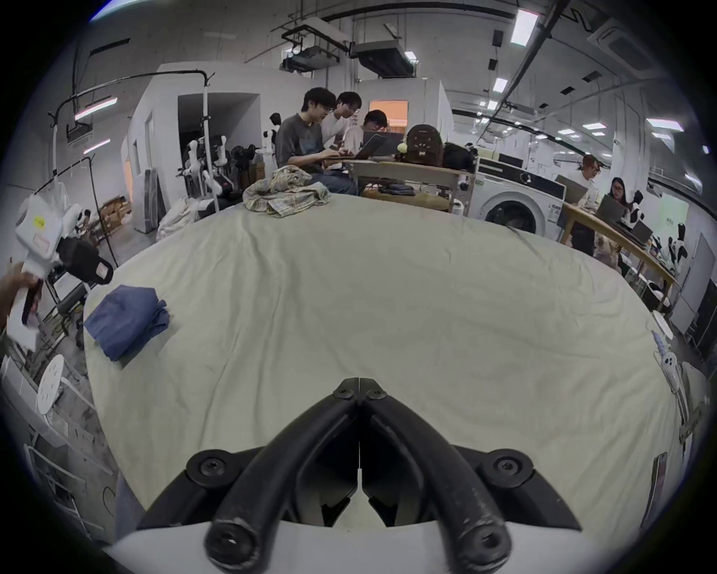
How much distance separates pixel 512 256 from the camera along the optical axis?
1.564ft

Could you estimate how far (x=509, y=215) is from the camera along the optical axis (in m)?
1.012

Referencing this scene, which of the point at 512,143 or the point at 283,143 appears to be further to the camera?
the point at 512,143

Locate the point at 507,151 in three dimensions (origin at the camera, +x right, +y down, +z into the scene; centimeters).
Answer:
(496.3, -452.0, 497.1)

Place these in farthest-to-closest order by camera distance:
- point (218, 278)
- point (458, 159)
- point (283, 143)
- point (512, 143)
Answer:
point (512, 143)
point (283, 143)
point (458, 159)
point (218, 278)

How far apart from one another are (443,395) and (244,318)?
284 millimetres

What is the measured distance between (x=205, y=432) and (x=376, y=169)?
5.004 ft

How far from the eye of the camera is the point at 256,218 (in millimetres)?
646

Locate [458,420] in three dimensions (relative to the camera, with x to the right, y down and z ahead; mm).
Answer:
(102, 137, 174)

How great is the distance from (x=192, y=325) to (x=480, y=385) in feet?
1.341

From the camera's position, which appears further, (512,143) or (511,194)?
(512,143)

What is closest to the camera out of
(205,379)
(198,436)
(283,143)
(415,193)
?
(198,436)

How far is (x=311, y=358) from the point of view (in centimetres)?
23.9

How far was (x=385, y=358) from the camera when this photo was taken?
0.241 meters

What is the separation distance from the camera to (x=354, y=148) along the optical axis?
5.628 ft

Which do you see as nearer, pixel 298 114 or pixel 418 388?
pixel 418 388

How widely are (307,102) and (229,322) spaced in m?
1.554

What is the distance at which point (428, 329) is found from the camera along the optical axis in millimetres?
279

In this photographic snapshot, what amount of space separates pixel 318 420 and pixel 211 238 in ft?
2.125

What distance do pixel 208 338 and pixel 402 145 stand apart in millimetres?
1309

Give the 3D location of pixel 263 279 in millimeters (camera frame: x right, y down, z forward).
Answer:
(-174, -14, 365)

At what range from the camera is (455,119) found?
16.815ft

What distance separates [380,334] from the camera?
272mm
